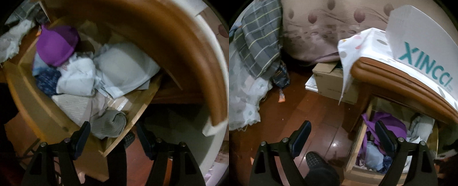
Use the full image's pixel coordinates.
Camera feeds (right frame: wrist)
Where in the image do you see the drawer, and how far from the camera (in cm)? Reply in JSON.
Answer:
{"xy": [360, 137], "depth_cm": 20.1}

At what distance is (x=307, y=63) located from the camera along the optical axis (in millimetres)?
624

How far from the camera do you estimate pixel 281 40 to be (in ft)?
1.781

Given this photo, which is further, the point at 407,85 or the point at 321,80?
the point at 321,80

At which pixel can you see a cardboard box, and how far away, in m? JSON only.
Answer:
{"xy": [332, 84], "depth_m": 0.526}

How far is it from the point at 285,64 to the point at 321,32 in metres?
0.484

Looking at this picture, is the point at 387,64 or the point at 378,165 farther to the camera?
the point at 378,165

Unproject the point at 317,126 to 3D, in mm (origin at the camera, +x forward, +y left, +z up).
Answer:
(529, 165, -189)

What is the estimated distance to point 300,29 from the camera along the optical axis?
39.8 centimetres

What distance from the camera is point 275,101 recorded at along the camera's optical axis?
615mm

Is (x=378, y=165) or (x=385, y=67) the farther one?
(x=378, y=165)

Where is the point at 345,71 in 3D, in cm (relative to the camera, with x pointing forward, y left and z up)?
(37.9, -1.2, 11.3)

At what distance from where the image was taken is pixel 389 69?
11.3 centimetres

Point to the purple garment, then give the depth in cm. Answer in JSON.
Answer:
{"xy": [389, 123], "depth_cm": 21.4}

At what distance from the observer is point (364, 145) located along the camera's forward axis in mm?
205

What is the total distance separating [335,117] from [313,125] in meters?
0.153

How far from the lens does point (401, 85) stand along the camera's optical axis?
112 millimetres

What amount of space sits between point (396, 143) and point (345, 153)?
0.476 m

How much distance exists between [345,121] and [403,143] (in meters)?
0.514

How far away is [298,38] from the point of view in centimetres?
46.0
